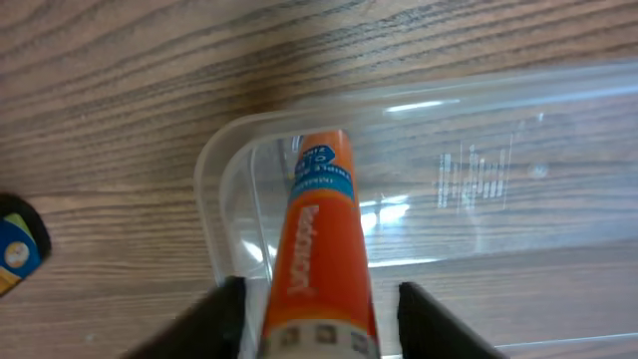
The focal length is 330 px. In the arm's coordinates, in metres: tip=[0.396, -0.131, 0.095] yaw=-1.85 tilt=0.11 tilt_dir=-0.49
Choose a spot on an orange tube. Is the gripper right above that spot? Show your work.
Orange tube: pixel (319, 230)
Spot straight below the gripper: (314, 177)
Error right in the picture ≈ 0.000 m
Error up in the picture ≈ 0.021 m (measured parallel to the ground, though from here the point appears below the landing spot)
Picture right, in the arm's axes = (cos(yaw), sin(yaw)) = (cos(-1.85), sin(-1.85)) = (-0.276, -0.961)
Picture up, in the arm's axes = (-sin(yaw), cos(yaw)) = (0.961, -0.276)
Move = error right × picture right + error up × picture up = 0.000 × (-0.276, -0.961) + 0.021 × (0.961, -0.276) = (0.020, -0.006) m
Goal = tip + move = (0.396, -0.131) + (0.020, -0.006) = (0.416, -0.137) m
Distance to move = √(0.020² + (-0.006)²) = 0.021 m
Lined up (within 0.02 m)? 0.021 ≥ 0.02, so no
